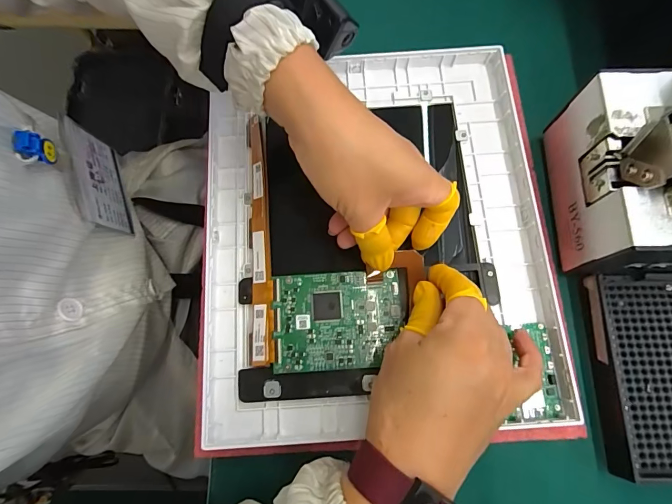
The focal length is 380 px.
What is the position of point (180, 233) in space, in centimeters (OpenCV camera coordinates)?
(-19.7, -2.3, 47.5)

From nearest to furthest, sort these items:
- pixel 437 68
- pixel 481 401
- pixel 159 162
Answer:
pixel 481 401, pixel 437 68, pixel 159 162

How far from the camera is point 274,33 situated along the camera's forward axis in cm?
20.0

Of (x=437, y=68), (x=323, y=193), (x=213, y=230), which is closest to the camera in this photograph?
(x=323, y=193)

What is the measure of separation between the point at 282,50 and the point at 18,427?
0.284 m

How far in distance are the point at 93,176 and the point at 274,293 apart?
0.675 feet

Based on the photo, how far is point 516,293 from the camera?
28.6cm

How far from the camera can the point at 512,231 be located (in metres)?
0.301

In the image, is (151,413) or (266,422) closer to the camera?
(266,422)

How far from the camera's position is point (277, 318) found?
0.276 meters

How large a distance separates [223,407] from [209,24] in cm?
24.8

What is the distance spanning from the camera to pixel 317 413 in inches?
10.56

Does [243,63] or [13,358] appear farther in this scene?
[13,358]

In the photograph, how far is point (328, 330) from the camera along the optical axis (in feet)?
0.898

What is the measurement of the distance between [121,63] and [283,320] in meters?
0.887

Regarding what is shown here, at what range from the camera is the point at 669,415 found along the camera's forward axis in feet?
0.849

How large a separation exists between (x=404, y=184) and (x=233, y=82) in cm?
11.7

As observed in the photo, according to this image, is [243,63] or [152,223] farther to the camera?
[152,223]

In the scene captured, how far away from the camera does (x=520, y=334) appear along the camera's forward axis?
0.259 meters

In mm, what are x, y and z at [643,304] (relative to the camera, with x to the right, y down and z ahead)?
(227, 39, 278)

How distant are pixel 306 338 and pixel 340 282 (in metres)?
0.048

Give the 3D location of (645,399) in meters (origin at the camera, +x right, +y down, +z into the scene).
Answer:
(0.216, 0.102, 0.262)

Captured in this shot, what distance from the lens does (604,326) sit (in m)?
0.274
